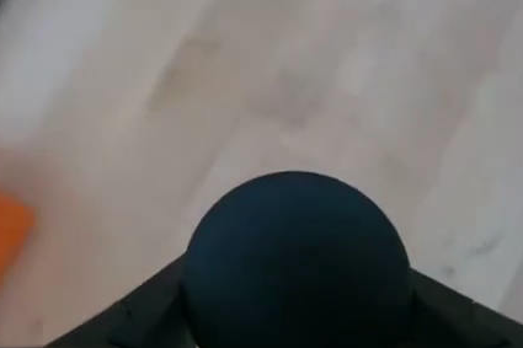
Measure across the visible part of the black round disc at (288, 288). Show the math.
Physical span: about 4.4 cm
Endpoints: (182, 288), (409, 288)
Apparent span = 409 - 182 = 227 px
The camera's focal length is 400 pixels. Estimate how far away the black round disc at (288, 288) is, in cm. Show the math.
Depth = focal length * physical span / apparent span = 400 * 4.4 / 227 = 7.8 cm
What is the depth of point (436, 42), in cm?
18.8
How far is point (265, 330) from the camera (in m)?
0.07
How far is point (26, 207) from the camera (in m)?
0.19
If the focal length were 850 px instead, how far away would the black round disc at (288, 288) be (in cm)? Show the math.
Depth = focal length * physical span / apparent span = 850 * 4.4 / 227 = 16.5 cm
